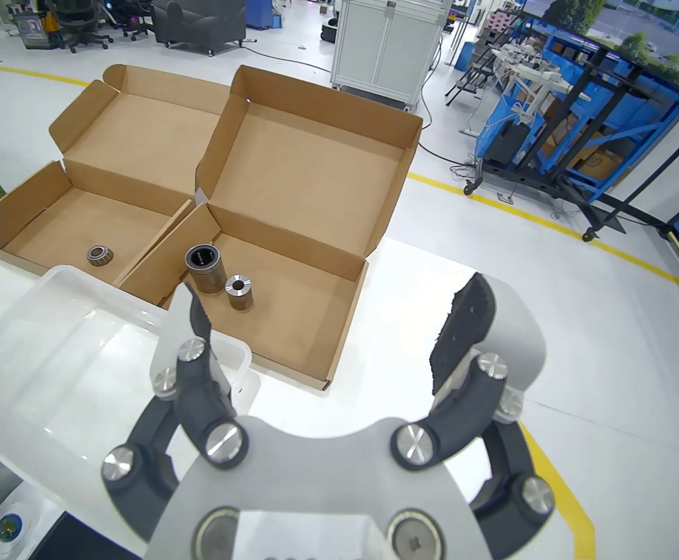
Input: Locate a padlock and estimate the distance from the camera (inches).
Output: I can't answer that: there isn't a padlock in the photo.
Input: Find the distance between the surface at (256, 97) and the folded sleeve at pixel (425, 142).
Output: No folded sleeve in view, so I can't say.
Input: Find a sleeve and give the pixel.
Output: (204, 267)
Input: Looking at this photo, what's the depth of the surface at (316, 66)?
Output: 109.4 inches
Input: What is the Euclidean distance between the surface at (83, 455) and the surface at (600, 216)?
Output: 114.1 inches
